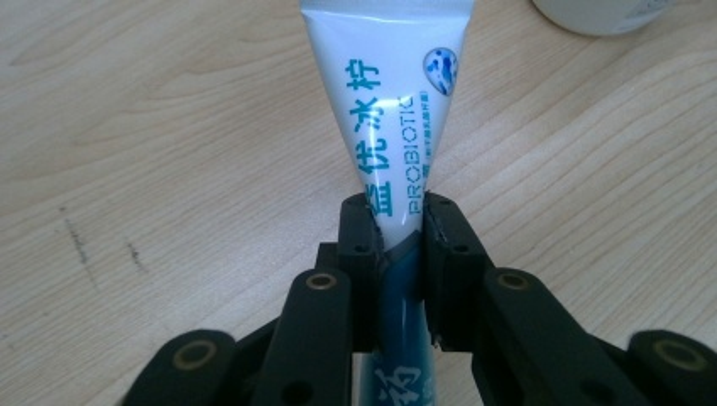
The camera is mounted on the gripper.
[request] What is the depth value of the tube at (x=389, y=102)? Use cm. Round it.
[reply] 8 centimeters
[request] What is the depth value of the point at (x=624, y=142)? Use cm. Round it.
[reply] 16 centimeters
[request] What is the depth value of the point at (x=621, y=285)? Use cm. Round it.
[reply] 15 centimeters
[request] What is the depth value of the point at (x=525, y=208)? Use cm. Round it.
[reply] 16 centimeters
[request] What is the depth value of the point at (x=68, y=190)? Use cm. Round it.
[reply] 17 centimeters
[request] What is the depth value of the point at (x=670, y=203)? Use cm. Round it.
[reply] 16 centimeters
